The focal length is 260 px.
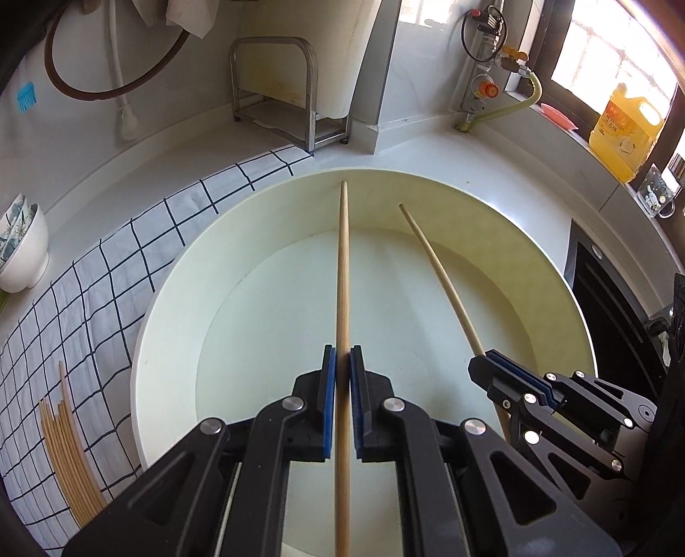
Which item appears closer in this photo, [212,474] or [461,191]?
[212,474]

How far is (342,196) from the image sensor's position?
18.0 cm

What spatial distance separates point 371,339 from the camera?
0.17 meters

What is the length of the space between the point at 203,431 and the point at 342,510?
6.9 centimetres

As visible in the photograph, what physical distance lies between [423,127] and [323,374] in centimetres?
45.9

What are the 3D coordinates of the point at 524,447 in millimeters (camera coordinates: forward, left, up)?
(69, -71, -62)

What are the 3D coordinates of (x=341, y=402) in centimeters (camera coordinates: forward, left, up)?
(10.8, 0.0, -5.1)

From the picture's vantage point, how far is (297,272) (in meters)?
0.19

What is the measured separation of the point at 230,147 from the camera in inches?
13.03

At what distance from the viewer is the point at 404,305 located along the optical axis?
188mm

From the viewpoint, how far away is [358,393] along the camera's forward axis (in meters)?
0.09

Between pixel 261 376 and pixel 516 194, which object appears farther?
pixel 516 194

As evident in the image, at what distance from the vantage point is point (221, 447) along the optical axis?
0.06 m

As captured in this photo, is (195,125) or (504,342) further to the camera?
(195,125)

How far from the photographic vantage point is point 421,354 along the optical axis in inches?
6.66

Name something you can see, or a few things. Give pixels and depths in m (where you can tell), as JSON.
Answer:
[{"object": "large cream round basin", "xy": [167, 309], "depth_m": 0.117}, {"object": "white patterned bowl", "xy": [21, 253]}, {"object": "metal rack", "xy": [274, 89], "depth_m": 0.285}, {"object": "yellow oil bottle", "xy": [625, 128]}, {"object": "checked cloth", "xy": [107, 274]}, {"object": "wooden chopstick", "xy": [342, 266], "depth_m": 0.150}]

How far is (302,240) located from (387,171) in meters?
0.09

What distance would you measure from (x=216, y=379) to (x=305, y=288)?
0.293 feet
